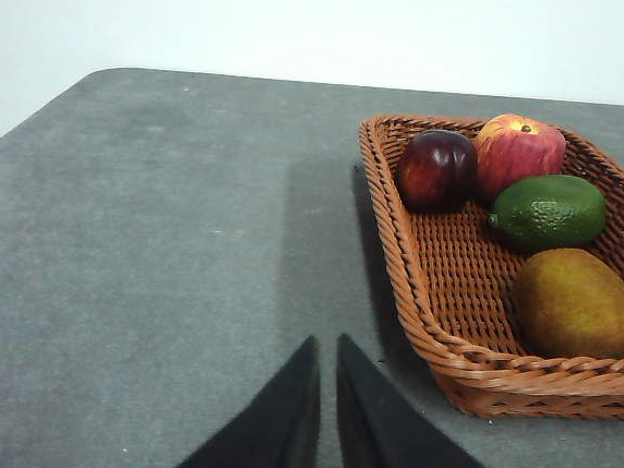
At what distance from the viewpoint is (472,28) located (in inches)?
26.15

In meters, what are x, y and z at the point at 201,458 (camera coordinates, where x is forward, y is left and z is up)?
(0.075, 0.016, -0.033)

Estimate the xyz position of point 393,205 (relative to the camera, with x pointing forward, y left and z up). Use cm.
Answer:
(29.9, -4.9, 1.7)

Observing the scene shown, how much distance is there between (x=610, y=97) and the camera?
0.721 metres

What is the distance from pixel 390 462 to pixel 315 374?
3.3 centimetres

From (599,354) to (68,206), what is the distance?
0.365 m

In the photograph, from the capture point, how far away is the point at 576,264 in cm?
26.1

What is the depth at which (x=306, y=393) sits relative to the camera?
0.093 m

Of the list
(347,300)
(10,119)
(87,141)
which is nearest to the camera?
(347,300)

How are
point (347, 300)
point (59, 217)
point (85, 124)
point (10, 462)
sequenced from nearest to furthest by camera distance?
point (10, 462), point (347, 300), point (59, 217), point (85, 124)

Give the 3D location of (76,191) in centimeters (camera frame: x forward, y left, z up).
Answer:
(40.5, 18.8, 3.4)

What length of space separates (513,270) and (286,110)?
35.7cm

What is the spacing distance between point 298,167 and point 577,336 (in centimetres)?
29.6

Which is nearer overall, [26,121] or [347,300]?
[347,300]

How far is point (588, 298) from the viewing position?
24.5 centimetres

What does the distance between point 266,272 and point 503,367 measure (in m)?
0.175

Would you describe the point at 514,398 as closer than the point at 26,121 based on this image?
Yes

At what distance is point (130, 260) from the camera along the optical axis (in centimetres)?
33.4

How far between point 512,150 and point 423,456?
33.7 cm

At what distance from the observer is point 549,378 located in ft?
0.639

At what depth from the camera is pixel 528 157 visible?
0.362 metres

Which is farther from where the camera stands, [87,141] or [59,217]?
[87,141]

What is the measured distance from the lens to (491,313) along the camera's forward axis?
298 millimetres
